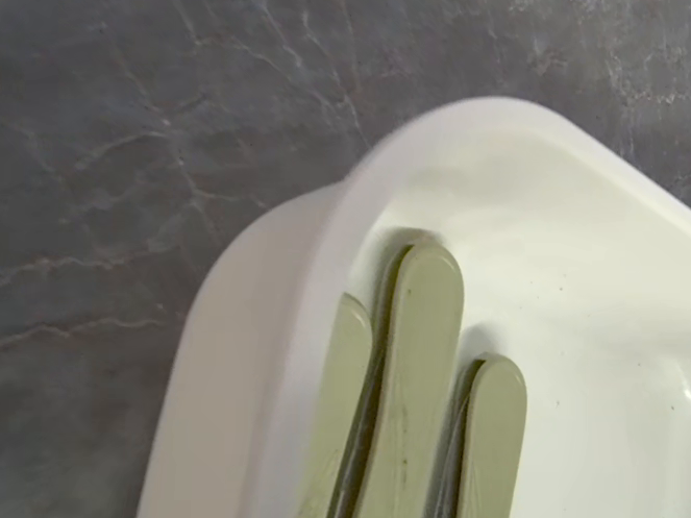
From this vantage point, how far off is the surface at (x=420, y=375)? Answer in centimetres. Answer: Its depth is about 15.8 cm.
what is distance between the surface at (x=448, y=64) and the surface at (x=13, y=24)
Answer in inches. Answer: ~4.2 in
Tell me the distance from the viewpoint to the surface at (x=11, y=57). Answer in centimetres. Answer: Roughly 14.1 cm.
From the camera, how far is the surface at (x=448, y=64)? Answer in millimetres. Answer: I'd say 202 mm.
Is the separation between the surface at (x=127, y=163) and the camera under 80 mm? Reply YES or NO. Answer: NO
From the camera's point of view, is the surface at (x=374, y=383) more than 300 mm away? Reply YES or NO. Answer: NO
